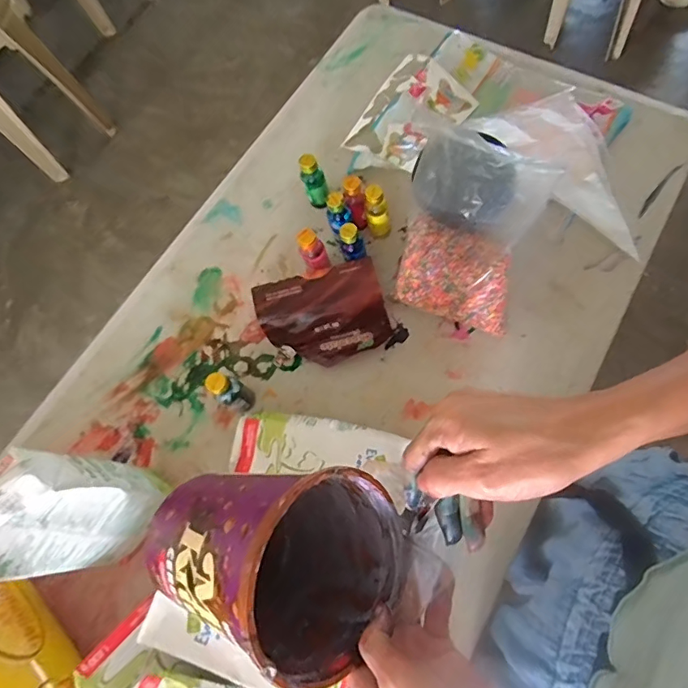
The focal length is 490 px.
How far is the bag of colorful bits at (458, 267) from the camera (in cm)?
59.6
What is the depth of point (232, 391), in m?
0.556
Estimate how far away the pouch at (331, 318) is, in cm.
62.5
